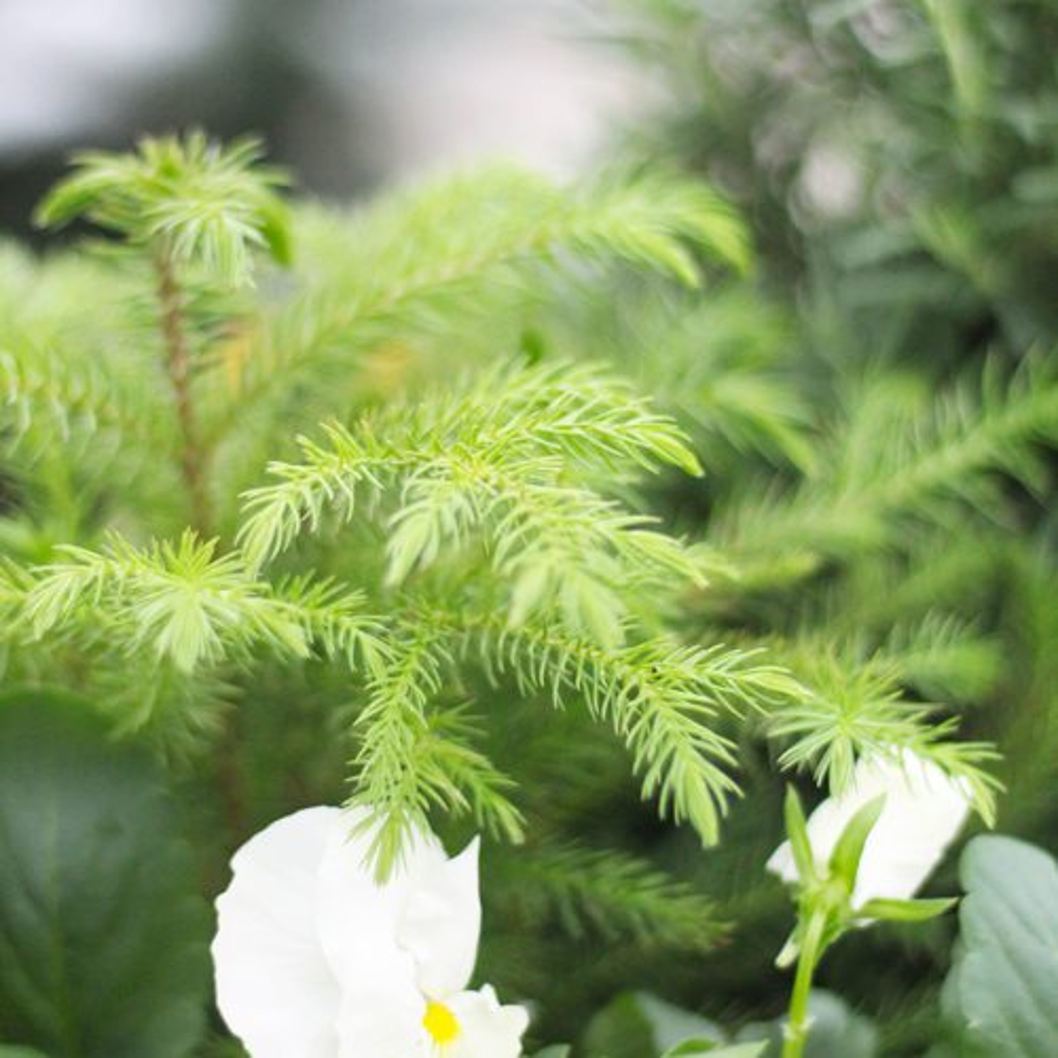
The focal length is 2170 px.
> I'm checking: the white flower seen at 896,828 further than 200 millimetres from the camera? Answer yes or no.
Yes
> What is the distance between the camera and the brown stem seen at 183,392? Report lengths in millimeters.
Roughly 372 millimetres
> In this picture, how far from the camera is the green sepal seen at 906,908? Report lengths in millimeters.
Roughly 305 millimetres
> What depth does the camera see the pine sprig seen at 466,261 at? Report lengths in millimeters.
Roughly 388 millimetres
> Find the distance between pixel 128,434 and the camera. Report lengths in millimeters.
Roughly 374 millimetres
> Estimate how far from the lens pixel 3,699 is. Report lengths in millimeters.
Roughly 339 millimetres
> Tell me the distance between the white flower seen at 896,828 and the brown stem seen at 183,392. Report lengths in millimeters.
Roughly 141 millimetres
